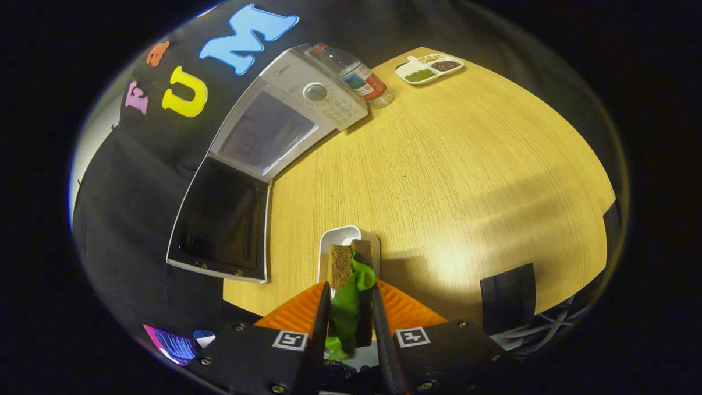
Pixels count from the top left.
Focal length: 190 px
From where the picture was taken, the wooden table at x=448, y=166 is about 9.2 inches away.
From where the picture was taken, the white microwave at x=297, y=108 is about 14.2 inches away.
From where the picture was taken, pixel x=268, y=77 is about 9.9 inches away.
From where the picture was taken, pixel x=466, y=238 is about 7.4 inches away.
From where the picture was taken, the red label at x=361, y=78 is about 12.0 inches away.
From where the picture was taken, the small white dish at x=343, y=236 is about 10.2 inches away.
